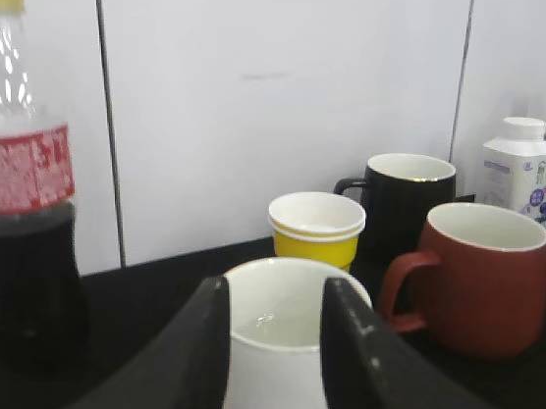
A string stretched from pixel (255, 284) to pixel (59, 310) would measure 5.2 inches.
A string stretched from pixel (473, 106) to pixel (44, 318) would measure 20.7 inches.
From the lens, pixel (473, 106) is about 23.6 inches away.
